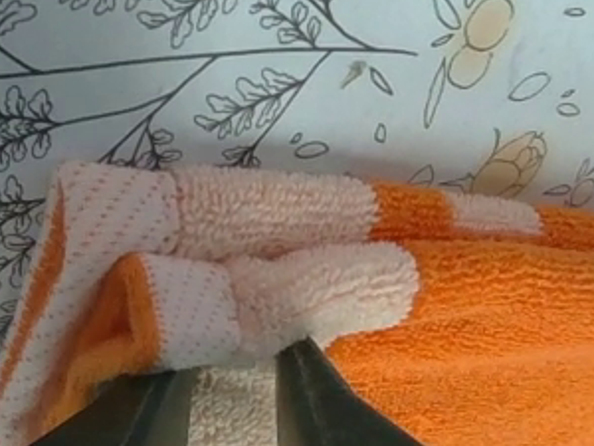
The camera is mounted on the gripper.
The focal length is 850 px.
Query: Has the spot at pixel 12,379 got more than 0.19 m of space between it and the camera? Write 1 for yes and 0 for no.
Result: 0
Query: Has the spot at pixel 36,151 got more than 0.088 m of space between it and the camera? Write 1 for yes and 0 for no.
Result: 1
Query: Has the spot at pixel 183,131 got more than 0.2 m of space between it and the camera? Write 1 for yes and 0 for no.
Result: 0
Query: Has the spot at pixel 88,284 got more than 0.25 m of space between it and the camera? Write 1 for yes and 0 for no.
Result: 0
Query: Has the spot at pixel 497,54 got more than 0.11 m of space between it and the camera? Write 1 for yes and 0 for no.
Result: 1
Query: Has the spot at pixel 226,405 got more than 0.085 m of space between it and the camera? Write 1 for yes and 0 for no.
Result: 1
